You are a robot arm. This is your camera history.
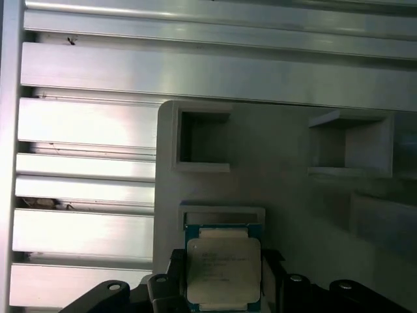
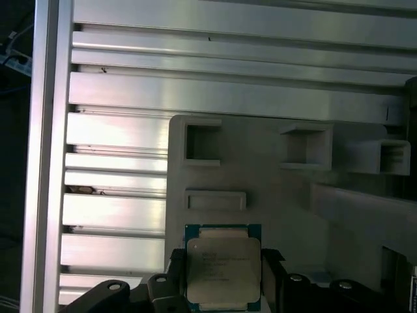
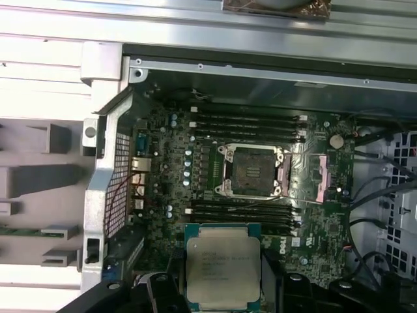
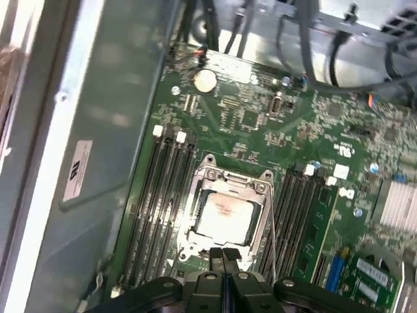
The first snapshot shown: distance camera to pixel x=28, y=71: 18.2 cm
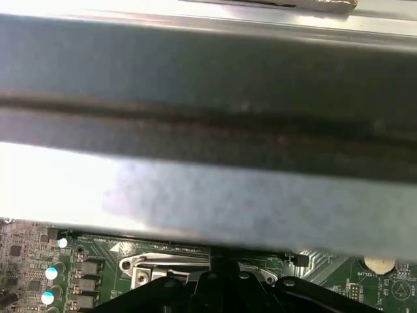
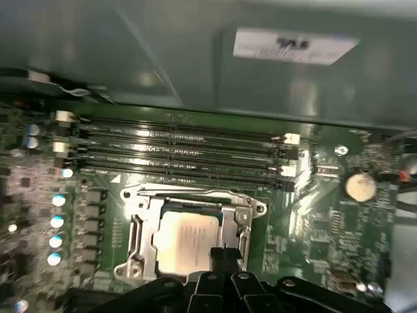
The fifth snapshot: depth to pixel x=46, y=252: 17.0 cm
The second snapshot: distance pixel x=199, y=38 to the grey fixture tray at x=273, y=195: 17.1 cm
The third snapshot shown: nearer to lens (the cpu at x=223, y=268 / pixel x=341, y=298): pixel x=341, y=298
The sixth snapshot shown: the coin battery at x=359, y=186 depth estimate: 17.5 cm
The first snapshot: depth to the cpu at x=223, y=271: 14.7 cm
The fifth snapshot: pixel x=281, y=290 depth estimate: 10.4 cm
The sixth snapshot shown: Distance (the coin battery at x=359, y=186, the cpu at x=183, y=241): 12.6 cm
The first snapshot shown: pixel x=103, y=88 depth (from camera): 18.4 cm
